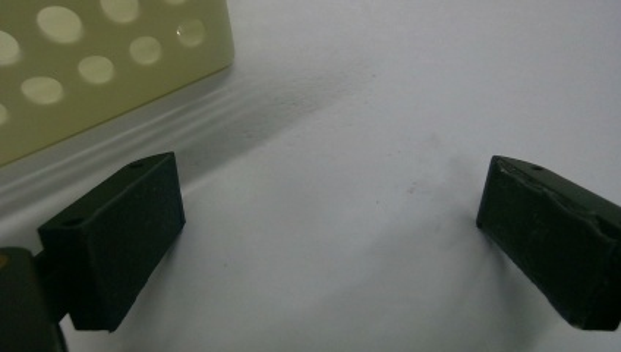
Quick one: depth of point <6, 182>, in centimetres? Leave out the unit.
10.9

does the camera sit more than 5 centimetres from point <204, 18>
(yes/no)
Yes

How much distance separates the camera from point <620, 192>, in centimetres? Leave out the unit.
10.7

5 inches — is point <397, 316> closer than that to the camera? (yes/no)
Yes

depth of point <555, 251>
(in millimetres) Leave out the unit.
64

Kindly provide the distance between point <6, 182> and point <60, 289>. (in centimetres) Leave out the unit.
8.0

